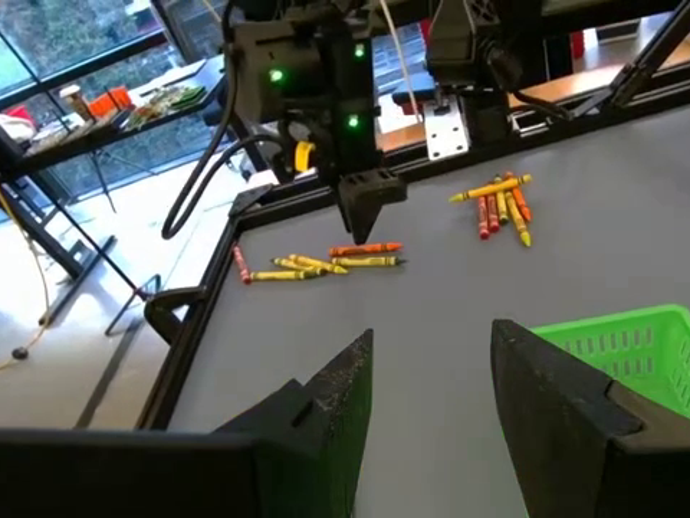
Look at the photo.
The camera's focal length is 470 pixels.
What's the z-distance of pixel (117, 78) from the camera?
127.7 inches
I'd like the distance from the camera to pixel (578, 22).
29.4 inches
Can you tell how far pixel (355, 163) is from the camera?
17.8 inches
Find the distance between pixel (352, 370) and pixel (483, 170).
20.5 inches
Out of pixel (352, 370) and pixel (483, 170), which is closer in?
pixel (352, 370)
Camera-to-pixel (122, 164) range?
139.8 inches
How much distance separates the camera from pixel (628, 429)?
2.2 inches
